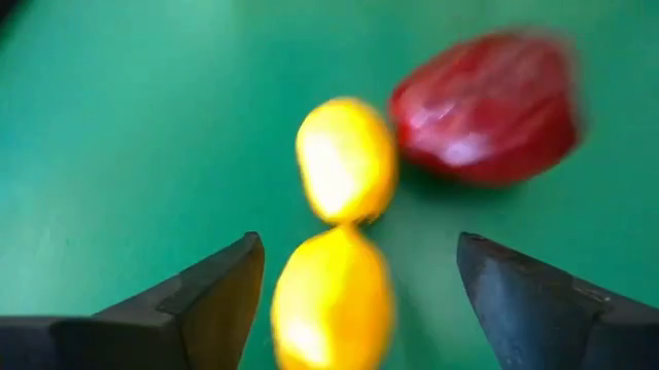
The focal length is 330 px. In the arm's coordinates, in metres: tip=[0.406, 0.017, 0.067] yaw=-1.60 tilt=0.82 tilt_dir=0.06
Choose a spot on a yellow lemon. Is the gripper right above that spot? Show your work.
Yellow lemon: pixel (333, 313)
Where the gripper would land: (364, 265)
Error right in the image ≈ -0.012 m
Error up in the image ≈ -0.019 m
Image right, in the arm's axes = (cos(yaw), sin(yaw)) = (cos(-1.60), sin(-1.60)) = (-0.029, -1.000)
Image up, in the arm's axes = (-sin(yaw), cos(yaw)) = (1.000, -0.029)
Move = error right × image right + error up × image up = -0.012 × (-0.029, -1.000) + (-0.019) × (1.000, -0.029) = (-0.019, 0.013) m
New position = tip + move = (0.406, 0.017) + (-0.019, 0.013) = (0.387, 0.030) m
Distance to move = √((-0.019)² + 0.013²) = 0.023 m
Lined up (within 0.02 m)? 0.023 ≥ 0.02, so no
